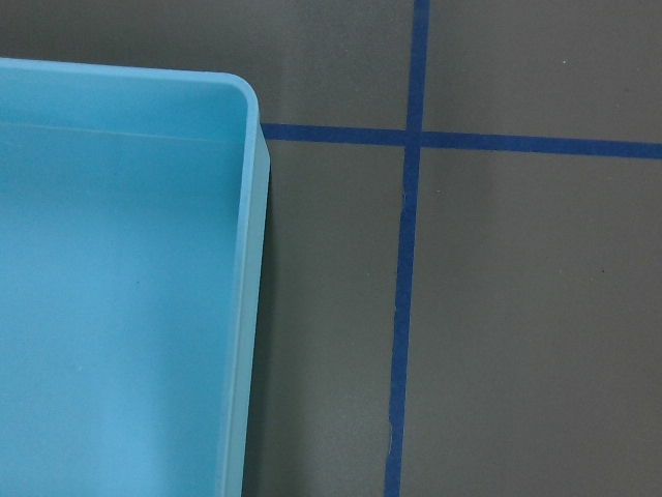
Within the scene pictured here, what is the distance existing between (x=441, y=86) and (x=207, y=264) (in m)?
0.192

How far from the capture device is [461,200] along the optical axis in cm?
31.2

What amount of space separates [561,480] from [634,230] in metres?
0.171

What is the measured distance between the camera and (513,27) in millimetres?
310

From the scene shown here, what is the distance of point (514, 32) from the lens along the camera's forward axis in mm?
310

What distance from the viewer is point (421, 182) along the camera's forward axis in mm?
312

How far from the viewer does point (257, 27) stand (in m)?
0.312

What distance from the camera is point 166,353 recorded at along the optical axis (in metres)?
0.312

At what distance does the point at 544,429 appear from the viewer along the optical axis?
313 millimetres

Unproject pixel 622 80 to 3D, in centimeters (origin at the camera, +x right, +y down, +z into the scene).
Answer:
(18.9, -10.8, 30.9)

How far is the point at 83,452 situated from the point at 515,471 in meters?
0.285

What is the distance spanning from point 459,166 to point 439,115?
0.036 m

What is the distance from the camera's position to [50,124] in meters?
0.307

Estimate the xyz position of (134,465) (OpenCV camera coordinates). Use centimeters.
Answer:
(-12.9, 14.4, 31.3)

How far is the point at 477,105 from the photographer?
31.1 cm

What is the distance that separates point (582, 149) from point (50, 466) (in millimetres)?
407

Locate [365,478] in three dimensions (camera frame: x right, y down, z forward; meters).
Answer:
(0.023, 0.153, 0.314)

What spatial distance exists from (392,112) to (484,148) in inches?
2.53
